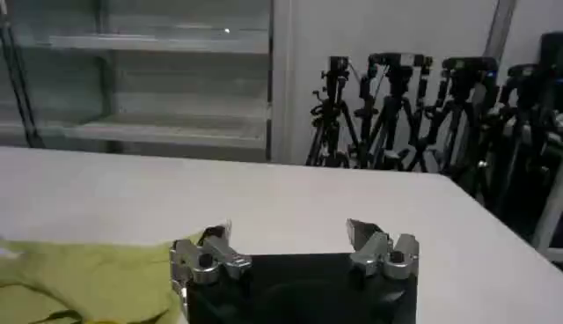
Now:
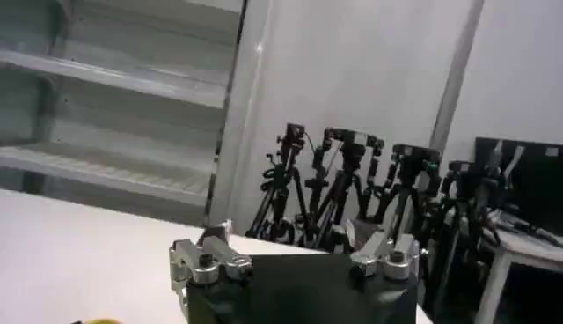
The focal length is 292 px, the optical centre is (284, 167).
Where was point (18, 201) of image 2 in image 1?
[129, 161]
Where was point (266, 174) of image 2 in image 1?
[314, 112]
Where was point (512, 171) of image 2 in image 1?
out of view
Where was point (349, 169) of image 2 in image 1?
[397, 93]
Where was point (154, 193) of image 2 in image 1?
[219, 143]
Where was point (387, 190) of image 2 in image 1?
[438, 109]
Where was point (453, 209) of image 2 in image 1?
[513, 118]
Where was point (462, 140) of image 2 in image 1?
[524, 40]
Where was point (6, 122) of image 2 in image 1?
[84, 102]
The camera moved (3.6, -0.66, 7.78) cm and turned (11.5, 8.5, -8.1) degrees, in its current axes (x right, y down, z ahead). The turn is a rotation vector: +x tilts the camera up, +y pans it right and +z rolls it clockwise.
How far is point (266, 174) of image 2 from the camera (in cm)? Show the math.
In image 1: (314, 112)
Lens distortion: small
Corrected for the turn = (314, 112) rotated by (-11.5, -8.5, 8.1) degrees = (274, 173)
Shift in x = 274 - 266 = 8 px, too small to triangulate
Depth by eye ≈ 133.4 cm
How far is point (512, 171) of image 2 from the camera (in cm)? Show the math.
In image 1: out of view, so can't triangulate
Depth by eye ≈ 135.1 cm
